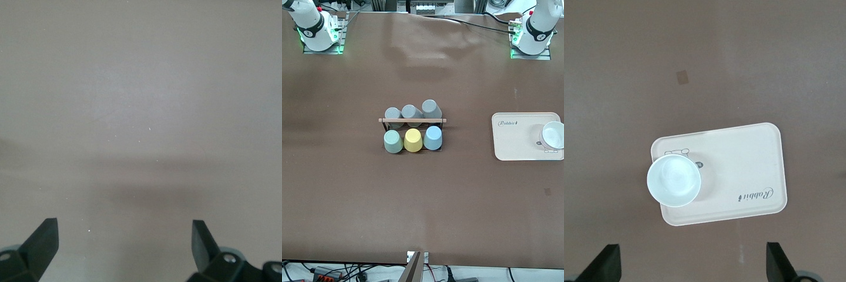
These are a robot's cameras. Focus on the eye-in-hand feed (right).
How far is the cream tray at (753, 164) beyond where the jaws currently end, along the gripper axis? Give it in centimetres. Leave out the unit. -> 42.2
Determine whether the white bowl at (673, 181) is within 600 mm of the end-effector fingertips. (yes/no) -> Yes.
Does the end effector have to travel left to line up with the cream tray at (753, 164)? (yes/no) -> No.
